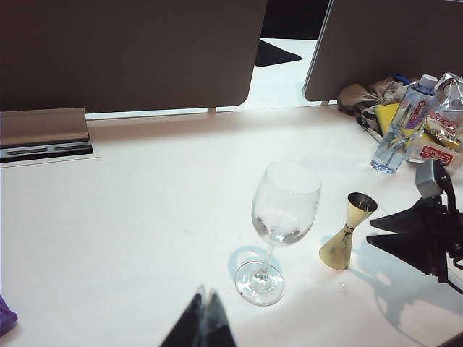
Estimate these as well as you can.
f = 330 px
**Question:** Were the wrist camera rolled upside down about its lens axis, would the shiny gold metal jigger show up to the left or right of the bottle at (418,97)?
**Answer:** Right

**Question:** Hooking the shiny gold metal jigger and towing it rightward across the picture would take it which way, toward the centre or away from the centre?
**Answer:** Away from the centre

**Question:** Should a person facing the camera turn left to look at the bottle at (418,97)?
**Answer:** Yes

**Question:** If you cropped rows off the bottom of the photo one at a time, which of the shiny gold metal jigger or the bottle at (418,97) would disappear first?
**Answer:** The shiny gold metal jigger

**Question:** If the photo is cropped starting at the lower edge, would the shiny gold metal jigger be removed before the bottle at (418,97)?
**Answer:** Yes

